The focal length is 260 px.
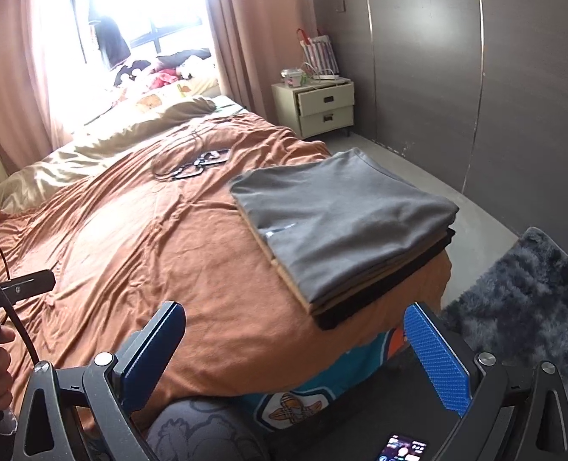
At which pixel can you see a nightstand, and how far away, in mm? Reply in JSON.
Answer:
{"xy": [319, 107], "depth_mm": 1506}

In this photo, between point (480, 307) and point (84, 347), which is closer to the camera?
point (84, 347)

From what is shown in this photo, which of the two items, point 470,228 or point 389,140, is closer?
point 470,228

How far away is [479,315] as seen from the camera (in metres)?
0.69

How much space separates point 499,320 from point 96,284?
1153 millimetres

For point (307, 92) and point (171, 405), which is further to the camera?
point (307, 92)

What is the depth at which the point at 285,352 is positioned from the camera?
340 mm

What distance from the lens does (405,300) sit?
0.39 m

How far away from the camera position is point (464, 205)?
1106mm

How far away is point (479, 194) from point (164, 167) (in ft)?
4.55

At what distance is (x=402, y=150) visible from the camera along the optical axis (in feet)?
4.80

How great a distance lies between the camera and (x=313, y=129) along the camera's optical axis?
1588mm

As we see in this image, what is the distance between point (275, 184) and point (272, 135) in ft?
1.09

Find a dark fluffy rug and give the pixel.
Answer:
(552, 303)

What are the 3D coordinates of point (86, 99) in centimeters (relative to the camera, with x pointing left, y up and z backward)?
(132.5, 85.9, -124.1)

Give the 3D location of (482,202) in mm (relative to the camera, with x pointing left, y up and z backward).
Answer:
(-988, 138, -1061)

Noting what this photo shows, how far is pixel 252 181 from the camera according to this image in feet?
1.78

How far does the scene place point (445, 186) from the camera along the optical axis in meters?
1.21

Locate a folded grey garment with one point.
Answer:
(340, 219)

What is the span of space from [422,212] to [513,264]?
2.673ft
